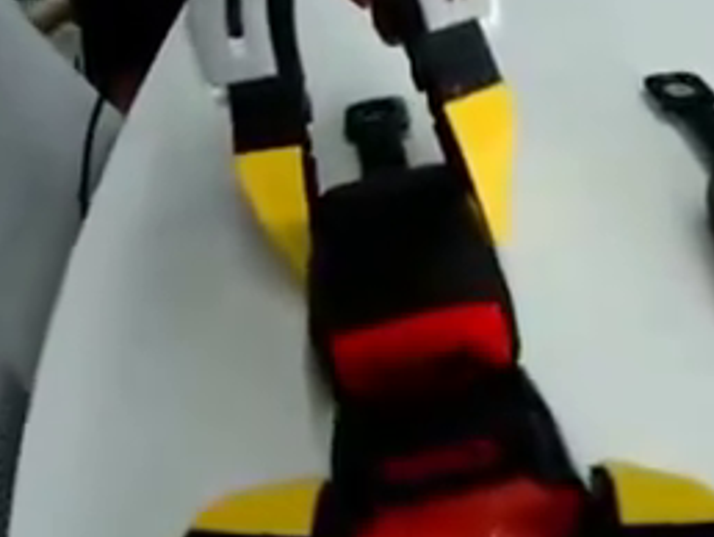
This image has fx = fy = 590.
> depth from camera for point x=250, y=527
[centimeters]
8.9 cm.
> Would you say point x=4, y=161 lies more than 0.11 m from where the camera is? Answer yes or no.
Yes.
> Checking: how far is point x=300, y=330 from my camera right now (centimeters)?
18.0 cm.
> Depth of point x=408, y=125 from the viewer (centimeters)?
24.2 cm.
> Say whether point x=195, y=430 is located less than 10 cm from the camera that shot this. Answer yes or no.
No.
